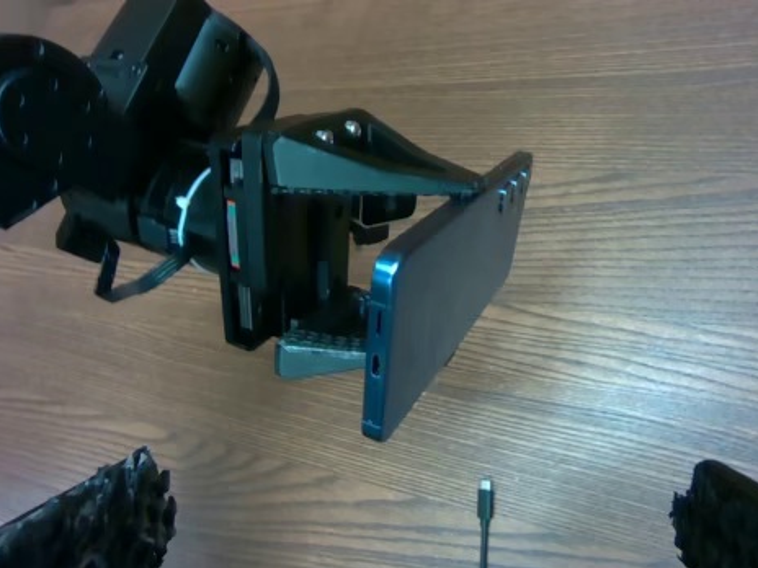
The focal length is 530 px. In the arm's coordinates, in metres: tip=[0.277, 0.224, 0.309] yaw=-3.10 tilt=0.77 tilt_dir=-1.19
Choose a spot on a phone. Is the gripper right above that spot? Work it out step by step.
Phone: at (441, 294)
Spot straight below the gripper: (565, 457)
Gap right in the image ≈ -0.024 m
Gap up in the image ≈ 0.061 m
Image right, in the arm's axes = (cos(yaw), sin(yaw)) = (cos(-3.10), sin(-3.10)) = (-0.999, -0.042)
Image up, in the arm's axes = (-sin(yaw), cos(yaw)) = (0.042, -0.999)
Move = gap right · image right + gap up · image up = -0.024 · (-0.999, -0.042) + 0.061 · (0.042, -0.999) = (0.027, -0.060) m
Target = tip + move = (0.277, 0.224) + (0.027, -0.060) = (0.304, 0.164) m
Length of the move = √(0.027² + (-0.060)²) = 0.066 m
Lined up (within 0.02 m)? 0.066 ≥ 0.02, so no
